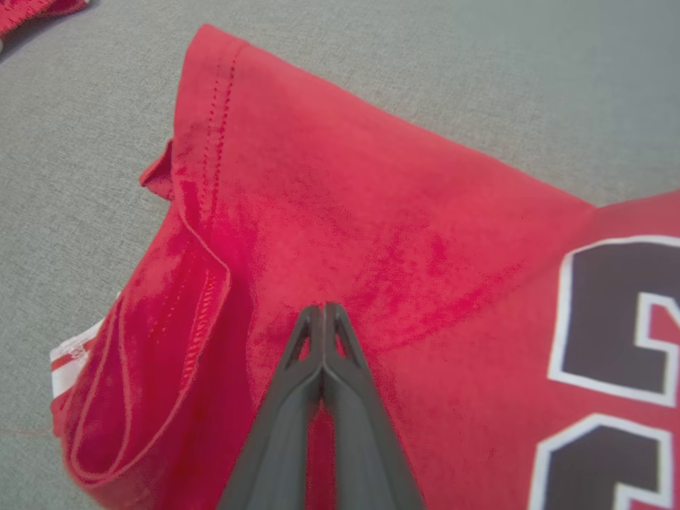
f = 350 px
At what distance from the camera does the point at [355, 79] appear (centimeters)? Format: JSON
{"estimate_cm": 19.4}
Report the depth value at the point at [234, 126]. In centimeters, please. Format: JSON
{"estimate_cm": 12.0}
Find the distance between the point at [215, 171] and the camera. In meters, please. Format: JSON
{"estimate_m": 0.120}
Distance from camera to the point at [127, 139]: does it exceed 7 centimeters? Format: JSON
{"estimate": true}
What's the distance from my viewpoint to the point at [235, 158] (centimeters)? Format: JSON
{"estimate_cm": 11.9}
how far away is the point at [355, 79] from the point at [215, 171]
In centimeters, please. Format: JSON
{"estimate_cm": 11.2}
